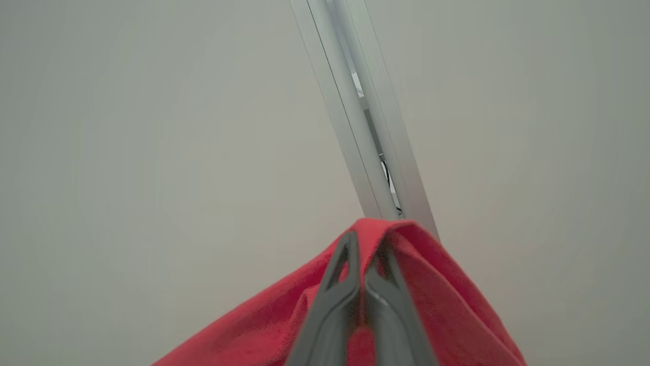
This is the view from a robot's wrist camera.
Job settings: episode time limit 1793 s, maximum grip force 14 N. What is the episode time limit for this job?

1793 s

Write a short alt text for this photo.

A gripper lifts a piece of cloth in front of a plain pale surface with a long metallic channel running across it.

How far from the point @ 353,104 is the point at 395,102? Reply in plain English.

About 0.044 m apart.

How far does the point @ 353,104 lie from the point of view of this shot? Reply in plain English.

0.340 m, roughly.

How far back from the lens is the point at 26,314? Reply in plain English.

I'd estimate 0.507 m.

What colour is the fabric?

The fabric is red.

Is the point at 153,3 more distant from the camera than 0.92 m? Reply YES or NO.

NO

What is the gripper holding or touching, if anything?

The gripper is pinching a piece of fabric between its two fingers.

